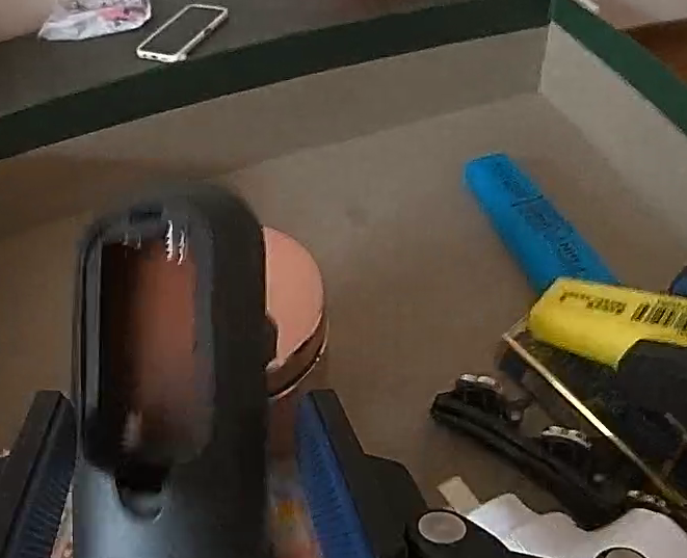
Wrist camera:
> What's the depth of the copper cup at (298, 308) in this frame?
Somewhere near 5.7in.
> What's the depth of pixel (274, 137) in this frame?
Somewhere near 9.6in.
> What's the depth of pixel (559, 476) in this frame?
Somewhere near 6.4in.
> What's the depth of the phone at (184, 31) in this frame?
Somewhere near 36.5in.
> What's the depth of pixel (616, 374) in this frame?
Somewhere near 5.9in.
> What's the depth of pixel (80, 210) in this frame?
Somewhere near 8.9in.
